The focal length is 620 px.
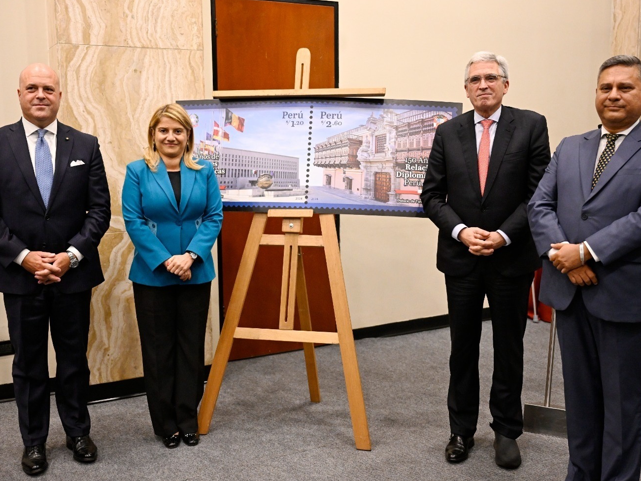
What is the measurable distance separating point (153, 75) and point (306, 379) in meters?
2.04

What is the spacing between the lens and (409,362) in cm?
418

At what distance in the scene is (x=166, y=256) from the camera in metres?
2.82

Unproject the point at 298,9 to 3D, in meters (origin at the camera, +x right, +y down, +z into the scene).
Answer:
(-0.15, -1.60, 4.29)

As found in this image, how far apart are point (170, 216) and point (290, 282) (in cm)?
67

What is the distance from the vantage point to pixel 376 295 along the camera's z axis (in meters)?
4.83

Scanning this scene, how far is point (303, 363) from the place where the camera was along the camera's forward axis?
420 cm

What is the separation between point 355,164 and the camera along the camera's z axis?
119 inches

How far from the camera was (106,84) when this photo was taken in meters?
3.43

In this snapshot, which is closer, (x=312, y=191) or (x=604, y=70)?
(x=604, y=70)

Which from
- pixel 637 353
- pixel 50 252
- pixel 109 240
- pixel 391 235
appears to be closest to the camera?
pixel 637 353

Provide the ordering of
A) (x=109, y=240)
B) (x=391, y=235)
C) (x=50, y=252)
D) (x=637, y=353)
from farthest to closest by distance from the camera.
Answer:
(x=391, y=235), (x=109, y=240), (x=50, y=252), (x=637, y=353)

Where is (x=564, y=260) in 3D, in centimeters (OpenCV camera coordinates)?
(86, 7, 218)

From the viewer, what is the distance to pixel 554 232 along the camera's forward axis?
226cm

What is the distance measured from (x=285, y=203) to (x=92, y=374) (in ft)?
5.05

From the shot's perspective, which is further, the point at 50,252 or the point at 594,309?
the point at 50,252

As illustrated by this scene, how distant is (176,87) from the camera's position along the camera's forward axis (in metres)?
3.59

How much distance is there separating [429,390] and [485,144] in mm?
1621

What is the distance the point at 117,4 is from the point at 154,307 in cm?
171

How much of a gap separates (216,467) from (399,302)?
2.51 m

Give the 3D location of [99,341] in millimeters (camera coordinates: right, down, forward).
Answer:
(-1256, 577, 3548)

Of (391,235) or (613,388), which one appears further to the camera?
(391,235)

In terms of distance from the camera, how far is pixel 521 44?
523cm
